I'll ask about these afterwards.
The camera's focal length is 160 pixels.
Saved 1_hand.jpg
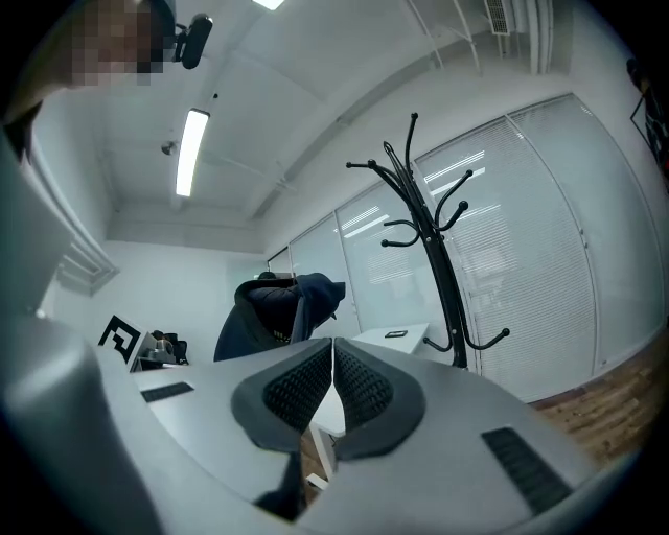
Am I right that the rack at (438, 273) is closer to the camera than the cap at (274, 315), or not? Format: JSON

{"estimate": false}

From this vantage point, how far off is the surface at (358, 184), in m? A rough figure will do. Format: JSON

{"estimate_m": 1.7}

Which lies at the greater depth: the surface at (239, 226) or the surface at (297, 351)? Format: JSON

{"estimate": "surface at (239, 226)"}

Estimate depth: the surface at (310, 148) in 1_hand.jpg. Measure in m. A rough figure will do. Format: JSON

{"estimate_m": 2.2}

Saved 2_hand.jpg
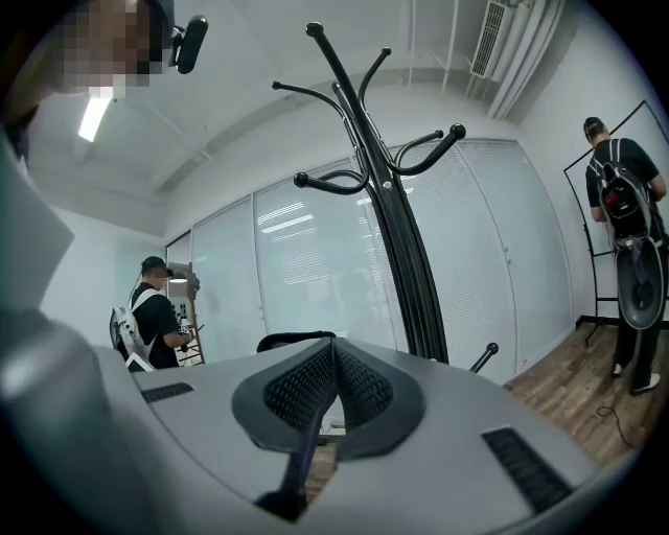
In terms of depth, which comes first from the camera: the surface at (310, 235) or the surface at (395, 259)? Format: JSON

{"estimate": "surface at (395, 259)"}

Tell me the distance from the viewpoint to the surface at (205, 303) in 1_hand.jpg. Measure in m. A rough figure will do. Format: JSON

{"estimate_m": 2.0}

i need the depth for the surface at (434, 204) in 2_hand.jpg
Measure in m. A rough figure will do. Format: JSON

{"estimate_m": 1.1}

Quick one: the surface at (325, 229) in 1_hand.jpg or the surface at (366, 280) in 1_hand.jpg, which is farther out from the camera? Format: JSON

{"estimate": "surface at (325, 229) in 1_hand.jpg"}

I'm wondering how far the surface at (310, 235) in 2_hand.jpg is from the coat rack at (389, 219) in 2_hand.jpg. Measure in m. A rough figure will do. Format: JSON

{"estimate_m": 1.1}

